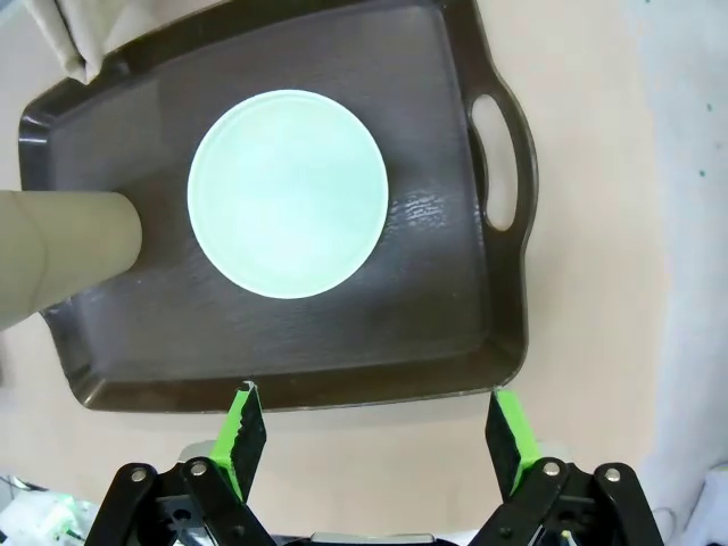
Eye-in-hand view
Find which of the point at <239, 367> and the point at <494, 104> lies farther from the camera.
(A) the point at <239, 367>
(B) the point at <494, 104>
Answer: (A) the point at <239, 367>
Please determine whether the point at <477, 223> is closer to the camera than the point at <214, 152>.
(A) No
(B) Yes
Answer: (A) No
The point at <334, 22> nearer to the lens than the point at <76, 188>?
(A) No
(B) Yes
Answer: (B) Yes
